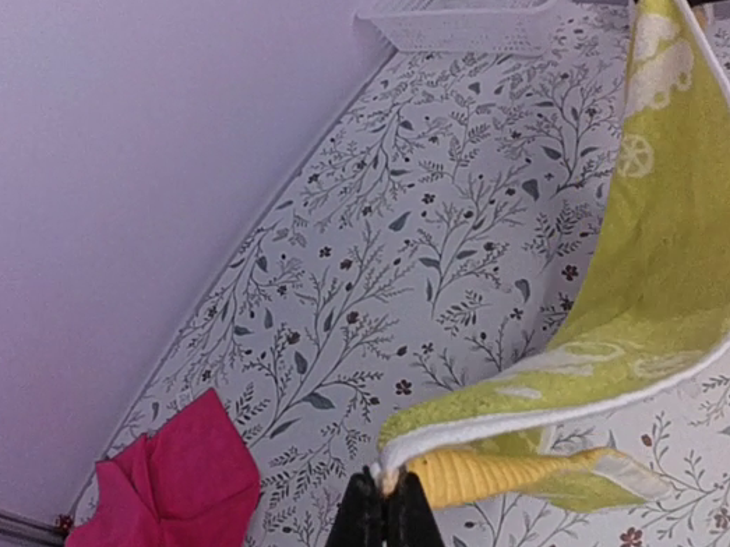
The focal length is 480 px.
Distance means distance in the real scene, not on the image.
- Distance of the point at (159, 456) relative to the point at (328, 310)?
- I get 27.3 centimetres.
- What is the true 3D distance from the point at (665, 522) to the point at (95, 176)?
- Just about 65.7 centimetres.
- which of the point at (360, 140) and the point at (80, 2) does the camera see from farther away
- The point at (360, 140), it's more distant.
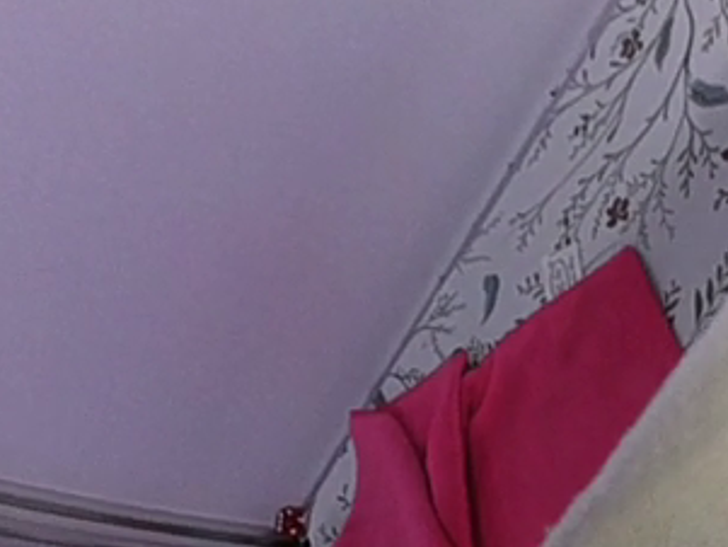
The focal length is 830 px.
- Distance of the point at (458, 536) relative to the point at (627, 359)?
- I get 11.8 centimetres.
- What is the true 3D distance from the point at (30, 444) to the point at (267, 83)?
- Just about 26.3 centimetres.
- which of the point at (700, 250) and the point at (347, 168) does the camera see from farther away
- The point at (347, 168), it's more distant.
